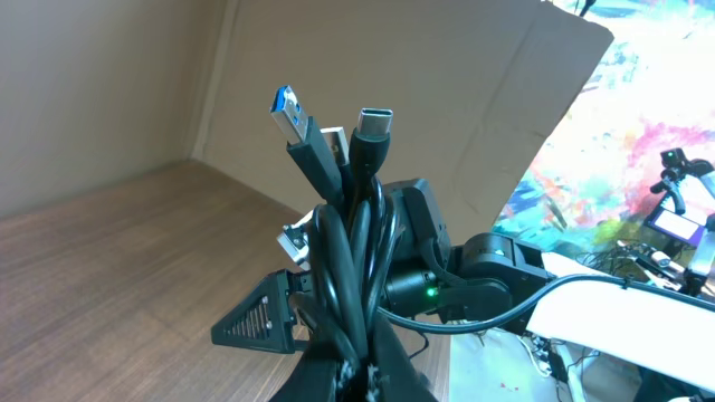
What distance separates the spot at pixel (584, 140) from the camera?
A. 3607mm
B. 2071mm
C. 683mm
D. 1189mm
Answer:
B. 2071mm
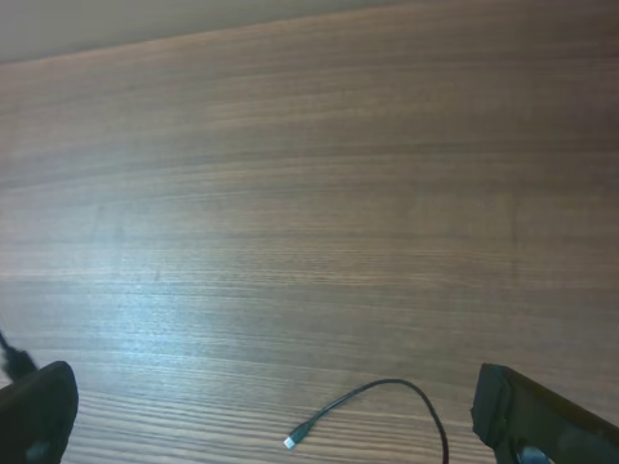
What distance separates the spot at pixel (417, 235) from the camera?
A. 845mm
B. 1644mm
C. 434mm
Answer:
C. 434mm
